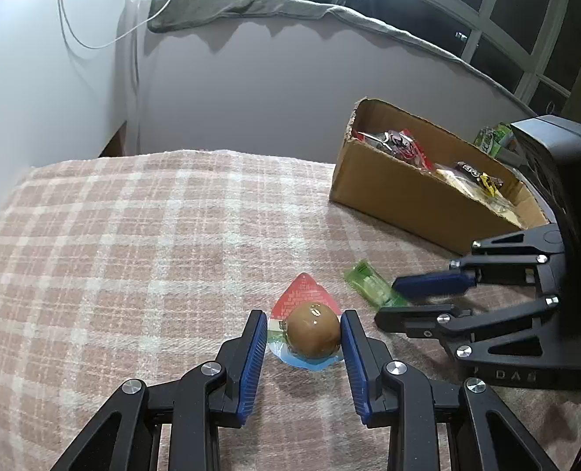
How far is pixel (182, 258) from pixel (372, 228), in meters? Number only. 0.154
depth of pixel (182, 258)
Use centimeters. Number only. 17.1
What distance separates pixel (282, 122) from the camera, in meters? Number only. 0.660
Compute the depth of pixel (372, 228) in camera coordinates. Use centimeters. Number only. 22.5
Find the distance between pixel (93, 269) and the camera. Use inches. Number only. 5.8
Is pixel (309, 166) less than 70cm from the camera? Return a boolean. true
